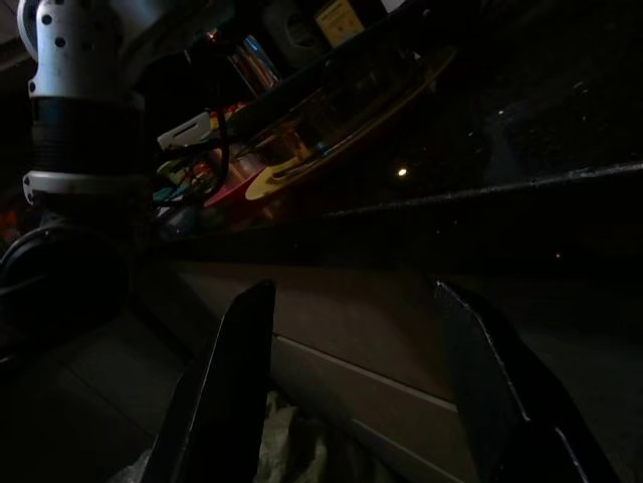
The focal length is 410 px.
Pixel (58, 373) from pixel (99, 376), distance? Report lengths in centimeters. No need to be exact. Return JSON.
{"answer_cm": 8}
What's the depth of pixel (99, 376) in this frame? Report lengths in centimeters. No need to be exact. Return JSON.
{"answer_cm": 92}
Which one's nearer, pixel (187, 423) or pixel (299, 43)? Return JSON.
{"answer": "pixel (187, 423)"}
Using depth, how far is pixel (187, 423) from pixel (299, 43)? Report lengths in centimeters. No need to be exact. Return JSON.
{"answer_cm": 80}
